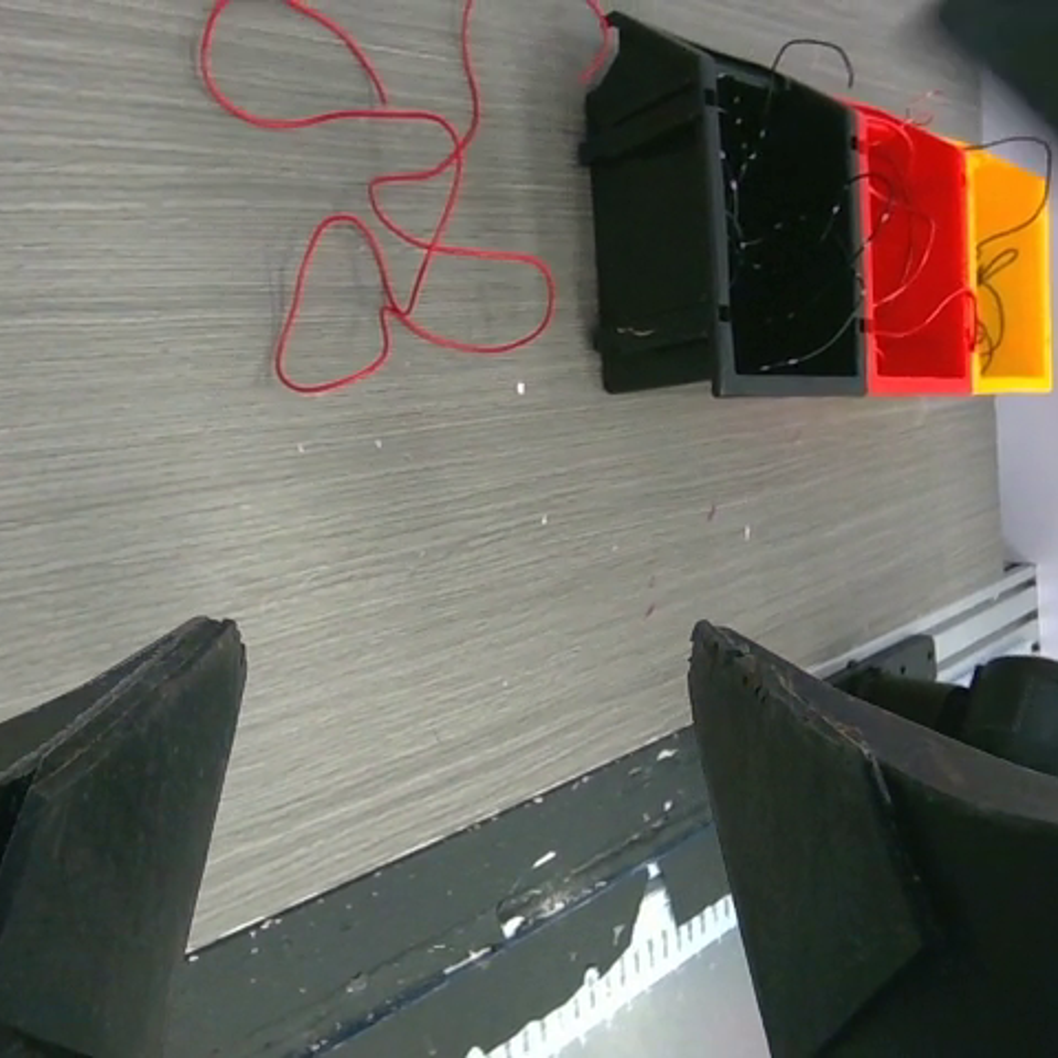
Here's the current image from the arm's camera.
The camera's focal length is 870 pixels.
### To centre the yellow plastic bin at (1012, 362), which direction would be productive to pan, left or right?
A) left
B) right
B)

### If a crop mistakenly cut the black bin at (697, 287) out of the photo, which half was kept, right or left?
A) right
B) left
B)

